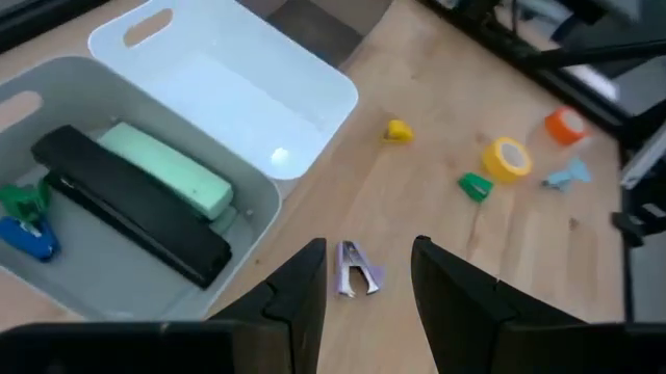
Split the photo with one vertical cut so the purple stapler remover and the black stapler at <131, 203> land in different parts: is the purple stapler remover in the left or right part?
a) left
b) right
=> b) right
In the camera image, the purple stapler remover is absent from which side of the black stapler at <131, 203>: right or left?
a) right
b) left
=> b) left
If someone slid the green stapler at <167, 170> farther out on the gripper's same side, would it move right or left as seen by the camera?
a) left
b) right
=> a) left
